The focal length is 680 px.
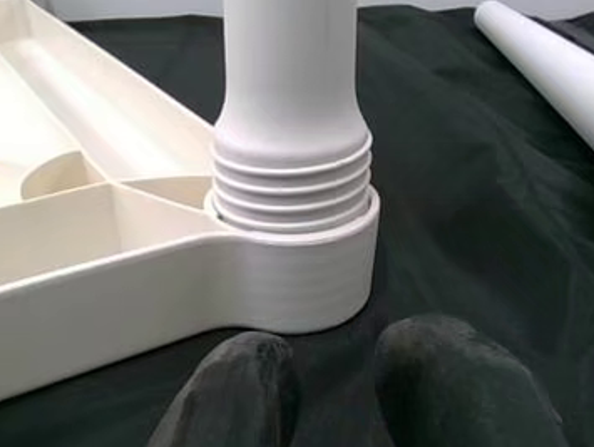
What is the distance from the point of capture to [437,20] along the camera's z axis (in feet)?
1.897

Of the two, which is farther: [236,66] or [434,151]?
[434,151]

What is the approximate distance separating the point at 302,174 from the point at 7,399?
0.102 m

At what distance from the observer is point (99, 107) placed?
366 mm

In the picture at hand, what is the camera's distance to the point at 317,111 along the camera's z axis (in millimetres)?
180

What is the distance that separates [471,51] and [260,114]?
38.3cm

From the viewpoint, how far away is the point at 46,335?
0.171 metres

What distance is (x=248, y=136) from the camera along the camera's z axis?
0.183m

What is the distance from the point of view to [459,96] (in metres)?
0.381

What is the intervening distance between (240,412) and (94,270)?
0.109m

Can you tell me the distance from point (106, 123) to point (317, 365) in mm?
209

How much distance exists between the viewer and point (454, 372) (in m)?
0.075

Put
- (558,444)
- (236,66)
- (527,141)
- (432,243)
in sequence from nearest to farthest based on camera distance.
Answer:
1. (558,444)
2. (236,66)
3. (432,243)
4. (527,141)

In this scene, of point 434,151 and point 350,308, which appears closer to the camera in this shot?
point 350,308

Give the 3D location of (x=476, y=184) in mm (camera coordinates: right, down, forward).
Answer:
(74, -16, 285)

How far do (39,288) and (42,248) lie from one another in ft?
0.173

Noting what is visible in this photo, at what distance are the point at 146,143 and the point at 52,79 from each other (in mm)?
142

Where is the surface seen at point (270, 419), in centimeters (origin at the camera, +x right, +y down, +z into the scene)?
(-0.3, 2.1, 7.2)

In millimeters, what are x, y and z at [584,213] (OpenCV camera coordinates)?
(114, -4, 271)

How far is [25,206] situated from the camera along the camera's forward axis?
0.206 meters

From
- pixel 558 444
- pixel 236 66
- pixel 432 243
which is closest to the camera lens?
pixel 558 444

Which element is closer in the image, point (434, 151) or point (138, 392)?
point (138, 392)

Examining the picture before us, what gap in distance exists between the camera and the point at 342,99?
0.185 metres
